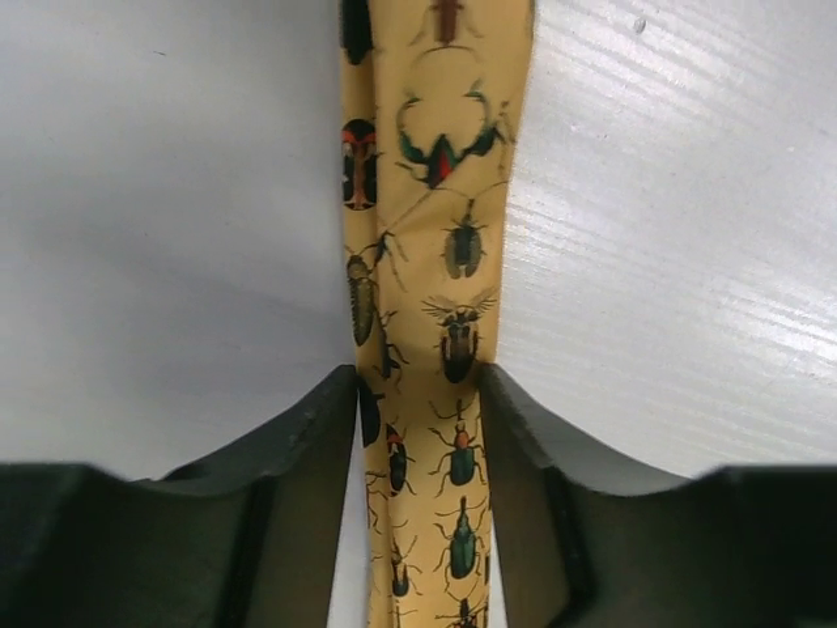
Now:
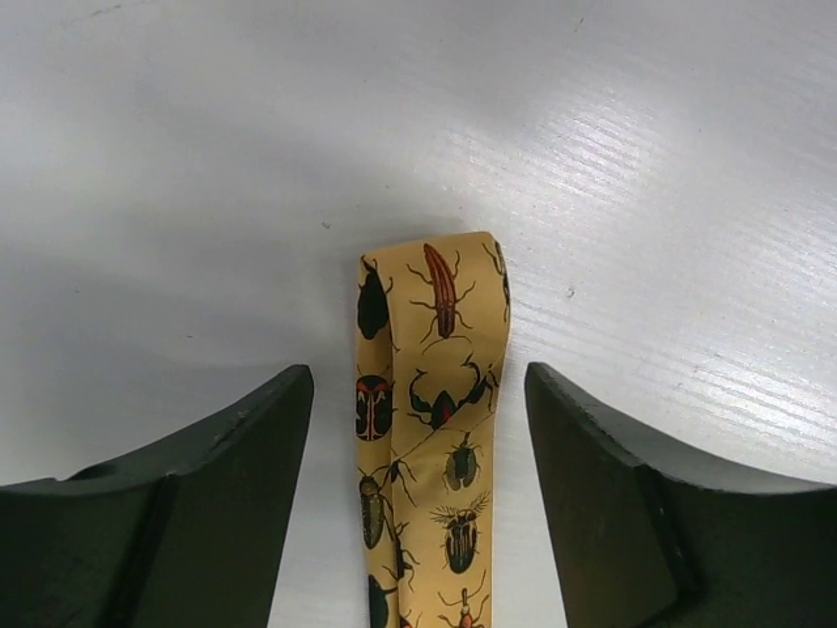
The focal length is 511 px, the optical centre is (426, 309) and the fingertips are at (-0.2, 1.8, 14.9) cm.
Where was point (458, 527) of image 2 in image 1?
[456, 327]
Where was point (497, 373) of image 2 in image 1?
[514, 121]
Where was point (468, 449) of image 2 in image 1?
[472, 228]
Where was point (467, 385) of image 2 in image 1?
[472, 127]
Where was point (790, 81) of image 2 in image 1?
out of view
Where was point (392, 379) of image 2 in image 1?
[375, 106]
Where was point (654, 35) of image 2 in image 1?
out of view
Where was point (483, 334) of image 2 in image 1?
[495, 51]
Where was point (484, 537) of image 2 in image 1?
[487, 344]
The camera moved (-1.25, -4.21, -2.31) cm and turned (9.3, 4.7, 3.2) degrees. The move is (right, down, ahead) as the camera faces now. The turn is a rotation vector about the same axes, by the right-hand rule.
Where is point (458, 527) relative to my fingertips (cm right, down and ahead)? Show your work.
Same point in image 1: (456, 327)
Lens distortion: small
Corrected for the turn = (456, 327) rotated by (-9.3, -4.7, -3.2) degrees = (417, 411)
Shift in y = 411 − 527 = -116 px
Pixels from centre = 411 − 309 = 102 px
Depth = (focal length × move down − pixels from centre × move ahead) ÷ shift = (511 × (-4.21) − 102 × (-2.31)) ÷ (-116) = (-2151.31 − (-235.62)) ÷ (-116) = -1915.69 ÷ (-116) = 16.5 cm
Right of the camera = (x − centre x) × depth ÷ focal length = (458 − 426) × 16.5 ÷ 511 = 1.0 cm
Down from the camera = (y − centre y) × depth ÷ focal length = (527 − 309) × 16.5 ÷ 511 = 7.0 cm
Offset = (right, down, depth) − fingertips = (1.0, 7.0, 16.5) − (-0.2, 1.8, 14.9) = (1.2, 5.2, 1.6) cm
Between the fingers? no
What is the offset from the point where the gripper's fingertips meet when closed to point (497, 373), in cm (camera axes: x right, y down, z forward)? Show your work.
Same point in image 1: (514, 121)
Lens distortion: small
Corrected for the turn = (514, 121) rotated by (-9.3, -4.7, -3.2) degrees = (461, 209)
Shift in y = 209 − 373 = -164 px
Pixels from centre = 209 − 309 = -100 px
Depth = (focal length × move down − pixels from centre × move ahead) ÷ shift = (511 × (-4.21) − (-100) × (-2.31)) ÷ (-164) = (-2151.31 − 231) ÷ (-164) = -2382.31 ÷ (-164) = 14.5 cm
Right of the camera = (x − centre x) × depth ÷ focal length = (497 − 426) × 14.5 ÷ 511 = 2.0 cm
Down from the camera = (y − centre y) × depth ÷ focal length = (373 − 309) × 14.5 ÷ 511 = 1.8 cm
Offset = (right, down, depth) − fingertips = (2.0, 1.8, 14.5) − (-0.2, 1.8, 14.9) = (2.2, 0.0, -0.4) cm
Between the fingers? maybe
